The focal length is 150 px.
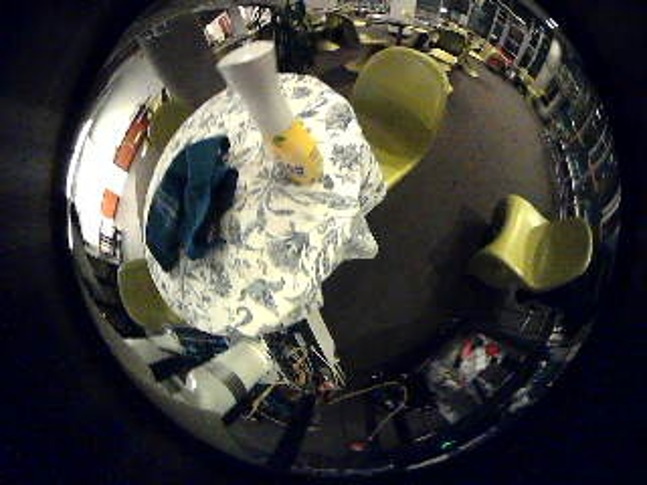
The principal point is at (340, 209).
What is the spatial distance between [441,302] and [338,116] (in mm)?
1359

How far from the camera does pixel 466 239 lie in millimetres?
1042

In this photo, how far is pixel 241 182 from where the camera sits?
0.323 m

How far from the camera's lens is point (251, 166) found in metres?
0.335

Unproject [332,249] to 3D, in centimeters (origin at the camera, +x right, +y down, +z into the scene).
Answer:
(-2.0, 8.5, 26.8)

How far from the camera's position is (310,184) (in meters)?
0.309

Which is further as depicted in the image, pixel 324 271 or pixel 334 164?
pixel 334 164

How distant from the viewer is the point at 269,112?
0.145 metres

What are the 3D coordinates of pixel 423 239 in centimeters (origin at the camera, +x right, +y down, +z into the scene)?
(61.1, 28.3, 106.8)

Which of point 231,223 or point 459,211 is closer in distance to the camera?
point 231,223

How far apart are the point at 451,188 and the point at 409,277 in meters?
0.859

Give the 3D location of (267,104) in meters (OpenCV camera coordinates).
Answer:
(-0.082, -0.106, 0.136)

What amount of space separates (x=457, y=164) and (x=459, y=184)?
0.228m

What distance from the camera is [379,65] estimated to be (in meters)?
0.522

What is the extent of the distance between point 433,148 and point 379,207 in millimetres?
863

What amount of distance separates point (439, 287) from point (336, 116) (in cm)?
128.8

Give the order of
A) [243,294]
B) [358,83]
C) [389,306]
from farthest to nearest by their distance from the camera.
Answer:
[389,306] > [358,83] > [243,294]

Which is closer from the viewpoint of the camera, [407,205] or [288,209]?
[288,209]

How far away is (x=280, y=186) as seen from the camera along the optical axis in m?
0.313

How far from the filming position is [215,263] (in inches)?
10.34

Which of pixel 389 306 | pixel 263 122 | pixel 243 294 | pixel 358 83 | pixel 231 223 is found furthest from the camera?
pixel 389 306

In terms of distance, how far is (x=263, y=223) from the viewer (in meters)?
0.289

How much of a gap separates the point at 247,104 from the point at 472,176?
1767mm
